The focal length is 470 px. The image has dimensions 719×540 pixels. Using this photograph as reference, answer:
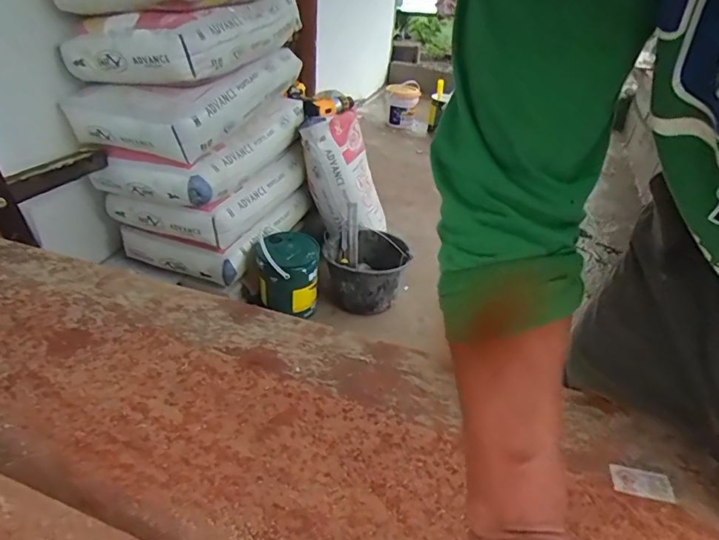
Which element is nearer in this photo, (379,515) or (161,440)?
(379,515)

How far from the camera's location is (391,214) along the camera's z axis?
1987 millimetres

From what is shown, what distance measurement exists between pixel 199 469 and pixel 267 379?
4.72 inches

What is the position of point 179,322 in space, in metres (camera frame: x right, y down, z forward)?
(-0.227, 0.066, 0.596)

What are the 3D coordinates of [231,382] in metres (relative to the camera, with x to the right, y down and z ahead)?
(-0.140, 0.123, 0.519)

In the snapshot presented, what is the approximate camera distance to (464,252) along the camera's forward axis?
0.936ft

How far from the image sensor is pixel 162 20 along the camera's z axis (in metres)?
0.909

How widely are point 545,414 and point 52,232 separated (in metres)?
1.155

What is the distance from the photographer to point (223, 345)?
565 millimetres

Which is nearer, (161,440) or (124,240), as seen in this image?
(161,440)

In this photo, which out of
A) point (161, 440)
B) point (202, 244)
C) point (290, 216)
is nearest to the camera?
point (161, 440)

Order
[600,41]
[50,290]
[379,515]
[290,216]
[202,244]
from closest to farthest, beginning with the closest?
[600,41] < [379,515] < [50,290] < [202,244] < [290,216]

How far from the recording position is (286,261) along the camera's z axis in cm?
128.1

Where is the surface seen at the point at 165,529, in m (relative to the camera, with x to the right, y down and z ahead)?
(-0.158, 0.212, 0.386)

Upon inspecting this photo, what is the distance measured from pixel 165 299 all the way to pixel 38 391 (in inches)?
6.99

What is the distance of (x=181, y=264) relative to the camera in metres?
1.286

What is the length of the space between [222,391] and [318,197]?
1.088 meters

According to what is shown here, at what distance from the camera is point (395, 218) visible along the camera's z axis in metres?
1.952

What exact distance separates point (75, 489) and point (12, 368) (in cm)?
19.6

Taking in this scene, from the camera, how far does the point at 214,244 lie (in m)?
1.227

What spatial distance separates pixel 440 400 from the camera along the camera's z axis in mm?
508

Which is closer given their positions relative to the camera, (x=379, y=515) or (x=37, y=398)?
(x=379, y=515)

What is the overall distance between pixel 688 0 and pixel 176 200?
111.6cm
